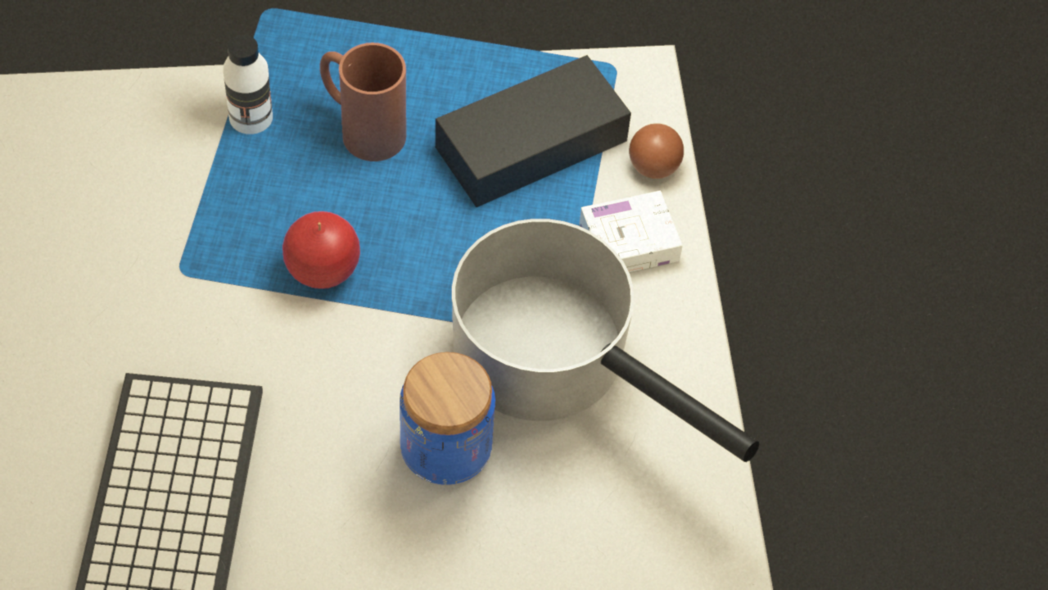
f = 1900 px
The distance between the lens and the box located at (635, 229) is 1.89 meters.
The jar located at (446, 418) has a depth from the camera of 1.67 meters.
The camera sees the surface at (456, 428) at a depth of 1.67 meters.
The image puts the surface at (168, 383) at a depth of 1.78 meters.
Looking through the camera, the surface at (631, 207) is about 1.90 meters away.
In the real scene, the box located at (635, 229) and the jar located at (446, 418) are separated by 0.33 meters, point to point.
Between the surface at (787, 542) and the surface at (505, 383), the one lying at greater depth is the surface at (787, 542).
